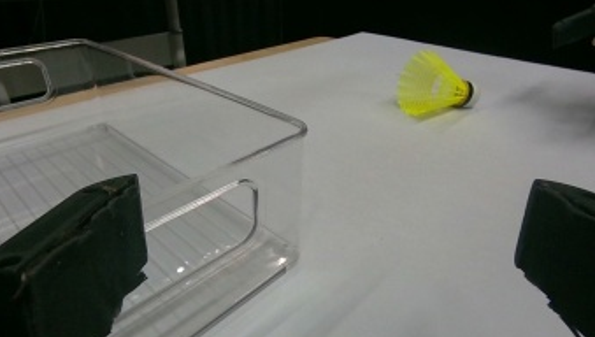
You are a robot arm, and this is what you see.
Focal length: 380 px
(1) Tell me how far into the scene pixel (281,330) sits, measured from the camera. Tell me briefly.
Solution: Seen from the camera, pixel (281,330) lies at a depth of 166 millimeters.
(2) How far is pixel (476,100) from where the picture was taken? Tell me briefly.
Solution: Relative to the camera, pixel (476,100) sits at a depth of 412 millimeters.
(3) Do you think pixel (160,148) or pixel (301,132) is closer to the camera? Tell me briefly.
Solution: Comparing pixel (160,148) and pixel (301,132), the smaller distance from the camera belongs to pixel (301,132).
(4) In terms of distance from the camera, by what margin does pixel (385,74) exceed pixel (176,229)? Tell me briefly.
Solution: Subtracting the depth of pixel (176,229) from that of pixel (385,74) gives 343 millimeters.
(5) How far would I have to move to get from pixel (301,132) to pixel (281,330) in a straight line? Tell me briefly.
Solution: The distance of pixel (301,132) from pixel (281,330) is about 87 millimeters.
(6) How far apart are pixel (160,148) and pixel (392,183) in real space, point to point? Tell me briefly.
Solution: The distance separating pixel (160,148) and pixel (392,183) is roughly 172 millimeters.
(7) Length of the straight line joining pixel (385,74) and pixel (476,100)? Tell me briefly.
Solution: The Euclidean distance from pixel (385,74) to pixel (476,100) measures 127 millimeters.
